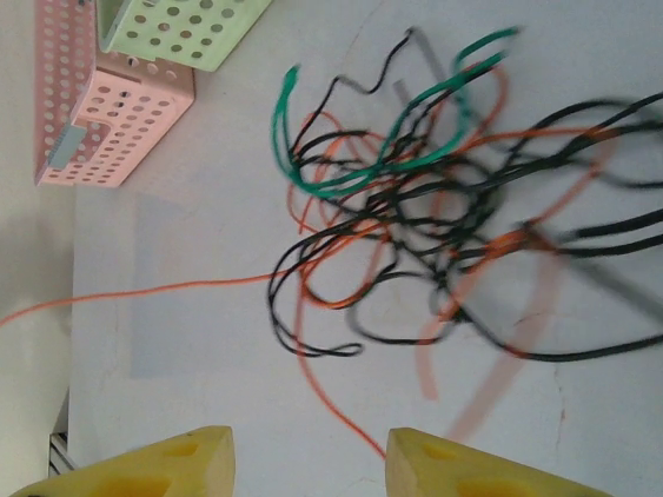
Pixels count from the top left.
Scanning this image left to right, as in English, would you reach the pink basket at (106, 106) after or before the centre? before
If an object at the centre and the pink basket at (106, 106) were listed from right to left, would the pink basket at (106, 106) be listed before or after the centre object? after
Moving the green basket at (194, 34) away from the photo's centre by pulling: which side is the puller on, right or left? left
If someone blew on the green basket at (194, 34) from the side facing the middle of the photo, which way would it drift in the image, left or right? left
